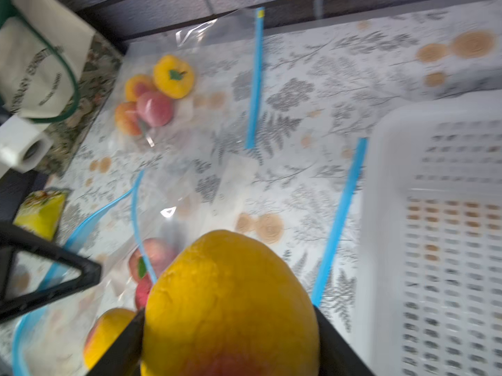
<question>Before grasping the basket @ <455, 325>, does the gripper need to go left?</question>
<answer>No</answer>
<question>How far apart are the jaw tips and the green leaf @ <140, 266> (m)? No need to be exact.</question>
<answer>0.29 metres away.</answer>
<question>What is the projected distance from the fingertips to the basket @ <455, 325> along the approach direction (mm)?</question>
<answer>Approx. 82 millimetres.</answer>
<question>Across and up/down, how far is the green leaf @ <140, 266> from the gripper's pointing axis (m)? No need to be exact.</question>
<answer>It's 0.13 metres left and 0.17 metres down.</answer>
